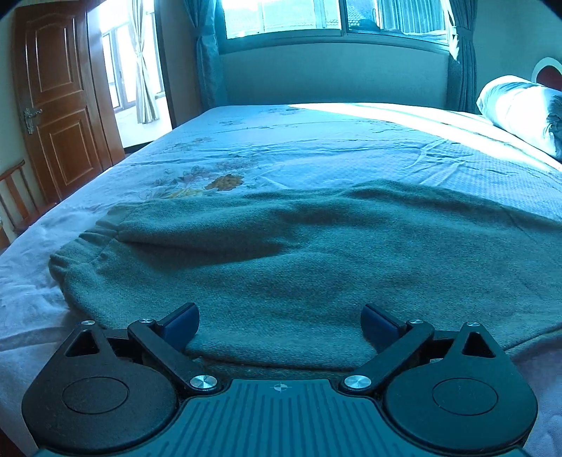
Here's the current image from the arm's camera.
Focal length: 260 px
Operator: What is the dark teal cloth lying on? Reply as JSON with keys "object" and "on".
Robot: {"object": "dark teal cloth", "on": "bed"}
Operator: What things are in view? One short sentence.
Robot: A bed with a light blue cover, a dark teal cloth, a brown wooden door, windows, curtains, a pillow, part of a wooden chair and black gripper fingers are in view.
Operator: Looking at this photo, what's the depth of the point at <316, 253>? I need it in centimeters. Roughly is fine. Don't use digits.
Robot: twenty centimetres
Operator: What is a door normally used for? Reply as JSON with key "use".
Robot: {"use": "closing off or giving access to a room"}
